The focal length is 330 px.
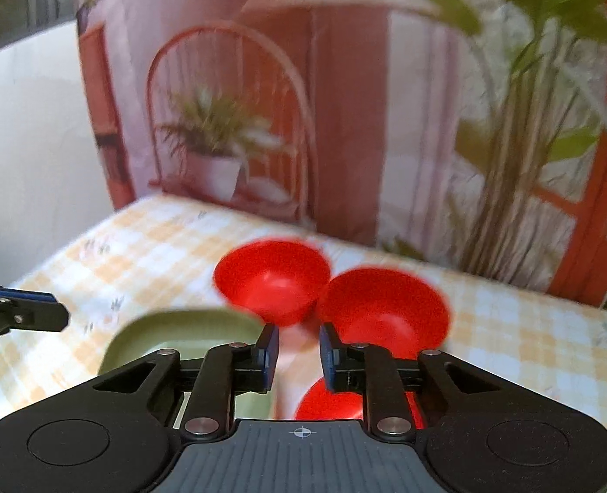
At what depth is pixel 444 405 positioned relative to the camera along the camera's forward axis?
61mm

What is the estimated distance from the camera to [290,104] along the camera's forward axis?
1.527 feet

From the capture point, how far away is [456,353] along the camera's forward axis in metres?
0.285

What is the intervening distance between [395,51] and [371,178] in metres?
0.192

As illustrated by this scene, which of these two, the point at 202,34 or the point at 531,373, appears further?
the point at 202,34

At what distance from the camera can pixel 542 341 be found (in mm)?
280

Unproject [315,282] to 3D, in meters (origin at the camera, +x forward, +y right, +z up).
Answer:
(0.342, 0.013, -0.038)

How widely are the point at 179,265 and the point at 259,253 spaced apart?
0.125m

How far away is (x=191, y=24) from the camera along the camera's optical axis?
0.458 m

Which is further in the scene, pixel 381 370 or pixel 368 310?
pixel 368 310

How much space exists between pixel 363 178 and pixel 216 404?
0.450 metres

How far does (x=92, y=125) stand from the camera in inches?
30.27

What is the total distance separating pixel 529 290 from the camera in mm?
394

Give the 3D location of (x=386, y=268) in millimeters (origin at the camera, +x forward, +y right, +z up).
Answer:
(319, 83, -22)

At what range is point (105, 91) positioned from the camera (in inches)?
26.14

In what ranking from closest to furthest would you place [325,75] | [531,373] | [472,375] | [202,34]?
[472,375] < [531,373] < [325,75] < [202,34]

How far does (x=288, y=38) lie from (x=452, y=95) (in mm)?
242

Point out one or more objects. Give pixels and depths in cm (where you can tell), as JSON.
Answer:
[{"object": "white wall", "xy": [21, 167]}, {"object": "green rectangular plate", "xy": [183, 337], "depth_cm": 29.0}]
